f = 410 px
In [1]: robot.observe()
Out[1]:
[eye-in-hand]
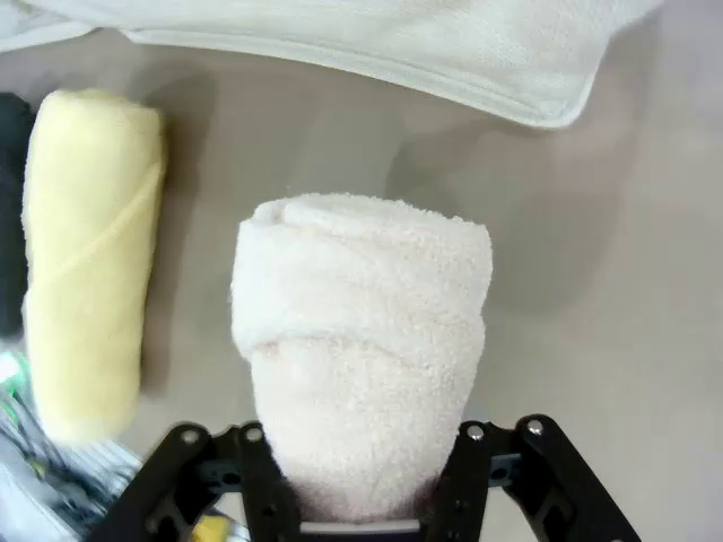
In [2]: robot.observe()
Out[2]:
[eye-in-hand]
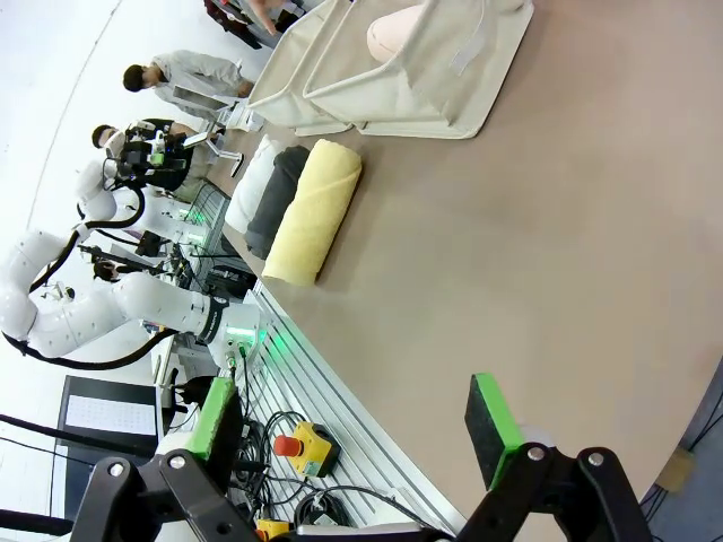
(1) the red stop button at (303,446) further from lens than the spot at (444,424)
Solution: yes
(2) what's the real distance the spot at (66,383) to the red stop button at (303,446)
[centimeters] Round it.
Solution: 98 cm
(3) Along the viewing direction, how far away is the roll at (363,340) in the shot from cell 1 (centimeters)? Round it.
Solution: 10 cm
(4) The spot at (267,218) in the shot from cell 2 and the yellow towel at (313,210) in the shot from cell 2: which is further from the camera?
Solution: the spot at (267,218) in the shot from cell 2
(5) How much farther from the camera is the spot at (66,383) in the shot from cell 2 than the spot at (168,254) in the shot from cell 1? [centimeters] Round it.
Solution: 85 cm
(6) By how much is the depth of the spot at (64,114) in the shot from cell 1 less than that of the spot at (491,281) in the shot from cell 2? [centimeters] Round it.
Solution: 21 cm
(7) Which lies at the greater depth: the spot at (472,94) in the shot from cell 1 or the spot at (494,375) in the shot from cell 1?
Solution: the spot at (494,375) in the shot from cell 1
